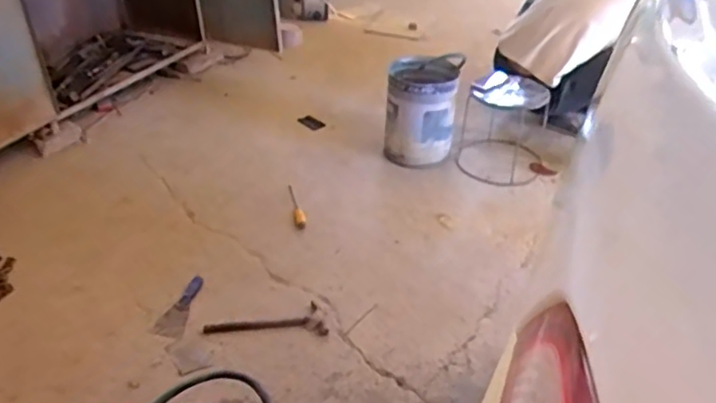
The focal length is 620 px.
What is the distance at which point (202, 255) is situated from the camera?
1948 millimetres

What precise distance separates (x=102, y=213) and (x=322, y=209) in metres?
0.74

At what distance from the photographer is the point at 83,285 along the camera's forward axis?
5.853 ft

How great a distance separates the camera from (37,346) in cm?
164.1

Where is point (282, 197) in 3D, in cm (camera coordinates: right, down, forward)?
(-27.0, -1.3, 223.1)

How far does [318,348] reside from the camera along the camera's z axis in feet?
5.42

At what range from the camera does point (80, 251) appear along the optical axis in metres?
1.95

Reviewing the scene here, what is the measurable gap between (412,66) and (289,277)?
3.048 feet

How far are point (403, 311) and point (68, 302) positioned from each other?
93.4 cm

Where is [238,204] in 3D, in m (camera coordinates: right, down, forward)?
(-0.424, 0.010, 2.200)

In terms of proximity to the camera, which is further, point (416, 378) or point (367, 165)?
point (367, 165)

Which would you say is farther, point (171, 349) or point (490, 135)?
point (490, 135)

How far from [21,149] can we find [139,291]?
1093 mm

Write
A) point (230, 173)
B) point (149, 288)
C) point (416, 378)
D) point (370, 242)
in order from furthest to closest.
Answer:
point (230, 173) → point (370, 242) → point (149, 288) → point (416, 378)

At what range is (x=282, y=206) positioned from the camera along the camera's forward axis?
2183mm

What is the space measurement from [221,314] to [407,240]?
2.115ft

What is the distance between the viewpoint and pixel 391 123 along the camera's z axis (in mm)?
2426

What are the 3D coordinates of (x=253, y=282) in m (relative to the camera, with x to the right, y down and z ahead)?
(-0.314, 0.242, 1.865)

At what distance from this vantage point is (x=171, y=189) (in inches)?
87.52

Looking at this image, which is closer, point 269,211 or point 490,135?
point 269,211

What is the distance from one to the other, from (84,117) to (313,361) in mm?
1657

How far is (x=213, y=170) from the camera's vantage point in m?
2.34

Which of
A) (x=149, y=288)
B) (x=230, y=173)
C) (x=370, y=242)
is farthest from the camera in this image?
(x=230, y=173)
